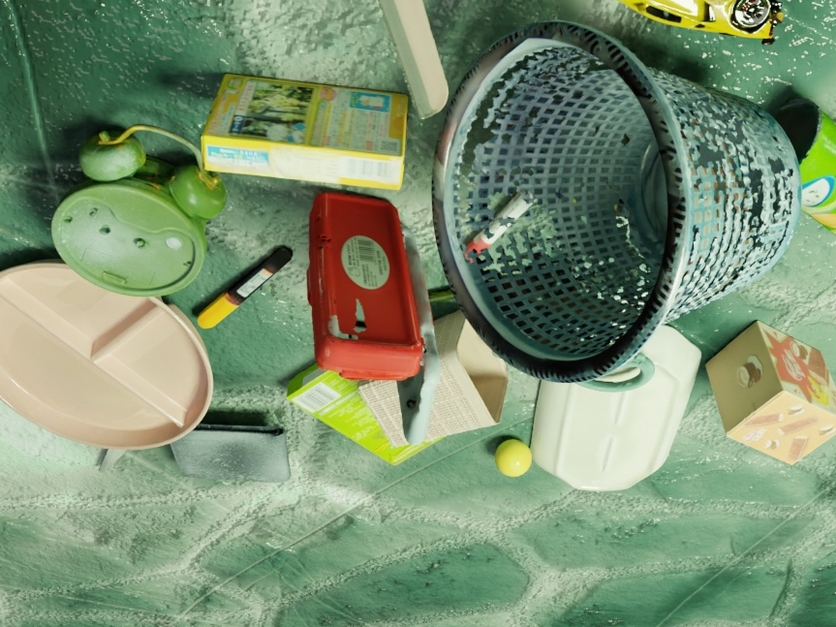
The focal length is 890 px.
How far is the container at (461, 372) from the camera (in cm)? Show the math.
Edge pixels: (391, 445), (500, 358)
Actual size across the line of sight ~ 13.1 cm
Size in the image = sqrt((500 - 391)**2 + (445 - 358)**2) = 139 px
Distance = focal length * actual size / size in the image = 890 * 13.1 / 139 = 83.9 cm
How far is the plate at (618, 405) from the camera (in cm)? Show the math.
Edge pixels: (535, 405), (687, 405)
Actual size across the line of sight ~ 16.0 cm
Size in the image = 687 - 535 = 152 px
Distance = focal length * actual size / size in the image = 890 * 16.0 / 152 = 93.7 cm
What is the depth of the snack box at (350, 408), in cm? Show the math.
Edge pixels: (296, 375), (419, 451)
Actual size across the line of sight ~ 14.9 cm
Size in the image = sqrt((419 - 296)**2 + (451 - 375)**2) = 145 px
Distance = focal length * actual size / size in the image = 890 * 14.9 / 145 = 91.5 cm
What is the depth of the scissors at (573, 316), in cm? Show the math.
Edge pixels: (472, 275), (674, 274)
Actual size across the line of sight ~ 18.4 cm
Size in the image = sqrt((674 - 472)**2 + (275 - 274)**2) = 202 px
Distance = focal length * actual size / size in the image = 890 * 18.4 / 202 = 81.1 cm
